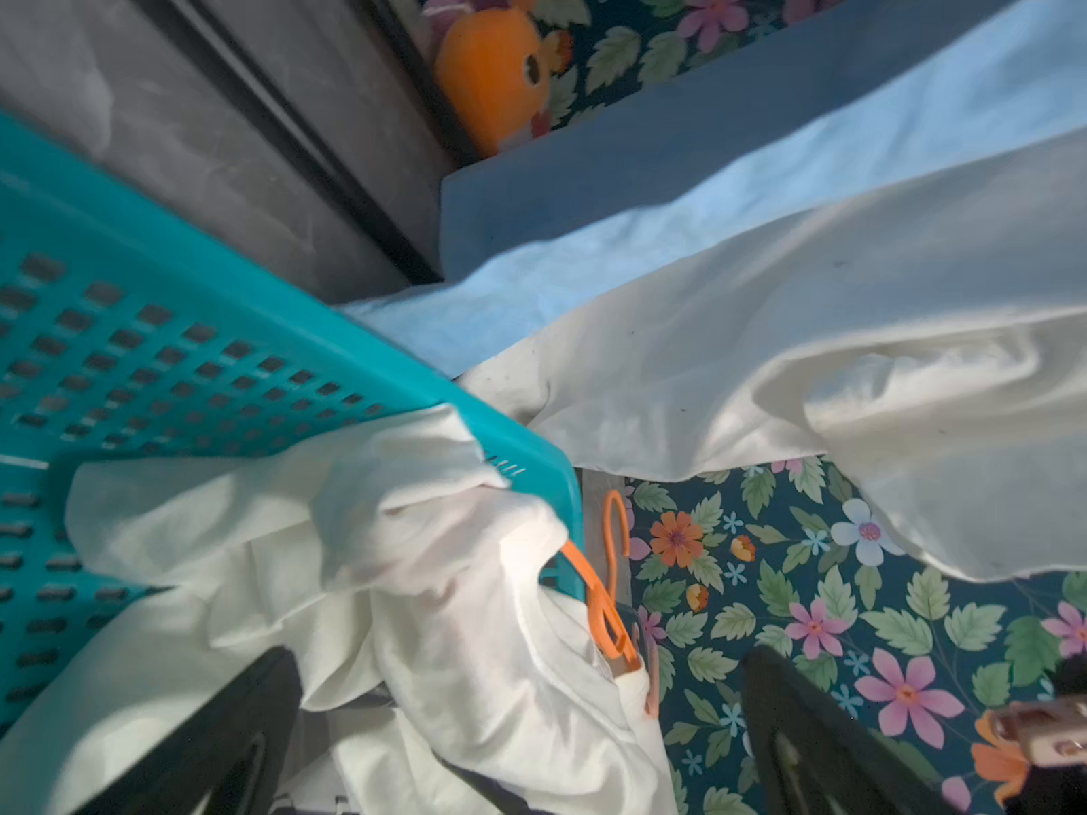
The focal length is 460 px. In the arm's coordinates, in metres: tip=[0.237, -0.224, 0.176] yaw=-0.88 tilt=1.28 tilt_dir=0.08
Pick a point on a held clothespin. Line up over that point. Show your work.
Held clothespin: pixel (1056, 734)
Spot straight below the gripper: (185, 658)
Offset right in the image ≈ 0.284 m
Offset up in the image ≈ -0.040 m
Image right, in the arm's axes = (cos(yaw), sin(yaw)) = (cos(-0.88), sin(-0.88)) = (0.637, -0.771)
Image up, in the arm's axes = (-sin(yaw), cos(yaw)) = (0.771, 0.637)
Move = offset right × image right + offset up × image up = 0.284 × (0.637, -0.771) + (-0.040) × (0.771, 0.637) = (0.150, -0.244) m
Goal = tip + move = (0.237, -0.224) + (0.150, -0.244) = (0.387, -0.468) m
Length of the move = √(0.150² + (-0.244)²) = 0.286 m
Already lined up (within 0.02 m)? 0.286 ≥ 0.02, so no
